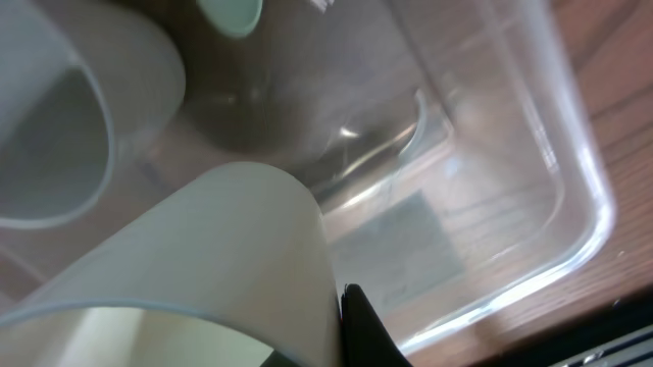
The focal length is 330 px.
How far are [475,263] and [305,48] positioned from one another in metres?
0.174

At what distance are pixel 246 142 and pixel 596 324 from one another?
10.99 inches

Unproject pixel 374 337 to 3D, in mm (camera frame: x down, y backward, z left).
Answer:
(30, -65, -9)

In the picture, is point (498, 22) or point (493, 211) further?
point (493, 211)

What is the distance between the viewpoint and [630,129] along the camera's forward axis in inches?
7.29

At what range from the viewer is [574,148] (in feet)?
0.622

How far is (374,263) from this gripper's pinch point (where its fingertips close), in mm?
133

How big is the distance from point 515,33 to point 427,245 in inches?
5.14

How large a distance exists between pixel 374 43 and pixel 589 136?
13.4cm

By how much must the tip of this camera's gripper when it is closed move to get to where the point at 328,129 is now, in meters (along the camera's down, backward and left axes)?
(-0.064, -0.090, 0.000)

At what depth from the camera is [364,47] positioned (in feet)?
0.550

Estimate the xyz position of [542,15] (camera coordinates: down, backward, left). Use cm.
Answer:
(-8.3, -16.2, -10.5)

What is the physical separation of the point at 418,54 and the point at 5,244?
11.25 inches

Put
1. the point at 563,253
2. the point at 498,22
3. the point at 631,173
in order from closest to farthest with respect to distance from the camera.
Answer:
the point at 498,22 → the point at 631,173 → the point at 563,253

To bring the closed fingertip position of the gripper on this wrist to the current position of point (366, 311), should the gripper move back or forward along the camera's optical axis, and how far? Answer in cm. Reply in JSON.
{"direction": "back", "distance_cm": 1.9}

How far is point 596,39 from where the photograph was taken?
16.6cm

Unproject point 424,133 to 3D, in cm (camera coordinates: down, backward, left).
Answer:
(-2.9, -18.6, -5.3)

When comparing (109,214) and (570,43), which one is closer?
(570,43)

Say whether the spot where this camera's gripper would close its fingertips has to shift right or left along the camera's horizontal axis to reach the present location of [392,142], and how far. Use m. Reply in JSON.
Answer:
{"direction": "right", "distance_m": 0.036}

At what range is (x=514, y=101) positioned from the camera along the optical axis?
0.179m

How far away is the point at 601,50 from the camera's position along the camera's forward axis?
16.8 cm

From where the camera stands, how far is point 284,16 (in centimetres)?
16.2

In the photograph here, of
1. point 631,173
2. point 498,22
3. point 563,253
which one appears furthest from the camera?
point 563,253

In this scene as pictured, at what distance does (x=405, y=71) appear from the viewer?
173 millimetres

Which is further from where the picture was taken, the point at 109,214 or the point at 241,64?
the point at 109,214

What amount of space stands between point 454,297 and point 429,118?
5.20 inches

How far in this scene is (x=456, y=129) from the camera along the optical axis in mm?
185
